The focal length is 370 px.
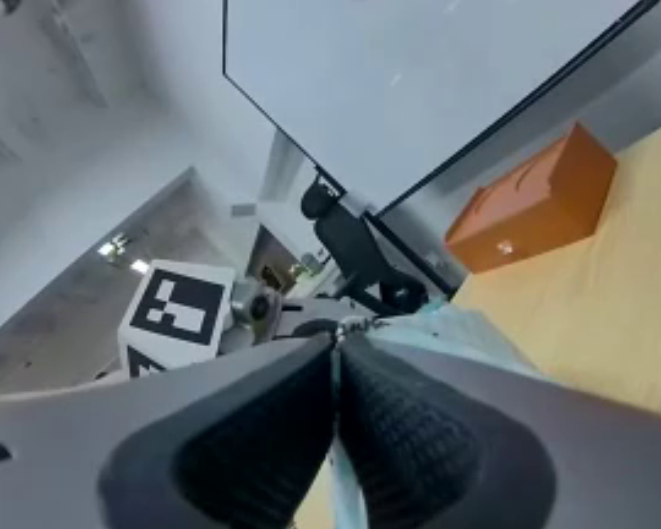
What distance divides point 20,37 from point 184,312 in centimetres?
288.1

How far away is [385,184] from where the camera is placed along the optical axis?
1.19 meters

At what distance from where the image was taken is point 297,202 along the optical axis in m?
2.62

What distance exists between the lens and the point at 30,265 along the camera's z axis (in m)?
2.45

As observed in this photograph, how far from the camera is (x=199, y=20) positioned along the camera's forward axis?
4.746 feet

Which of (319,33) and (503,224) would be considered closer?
(503,224)

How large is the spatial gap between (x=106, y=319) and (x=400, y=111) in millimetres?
4818

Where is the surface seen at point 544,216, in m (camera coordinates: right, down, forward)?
(0.251, -0.045, 0.396)

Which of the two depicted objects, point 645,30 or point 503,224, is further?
point 645,30

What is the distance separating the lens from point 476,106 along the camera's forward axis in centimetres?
70.5

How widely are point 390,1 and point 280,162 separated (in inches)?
66.61

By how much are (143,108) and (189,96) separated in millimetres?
899

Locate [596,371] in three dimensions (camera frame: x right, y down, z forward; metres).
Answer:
(0.197, 0.091, 0.252)

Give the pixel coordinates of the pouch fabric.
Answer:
[419, 331]

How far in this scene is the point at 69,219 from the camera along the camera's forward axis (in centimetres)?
257.4

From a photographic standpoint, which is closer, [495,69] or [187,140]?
[495,69]

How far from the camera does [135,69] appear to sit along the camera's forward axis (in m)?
2.67

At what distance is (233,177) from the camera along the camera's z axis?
292.5 centimetres
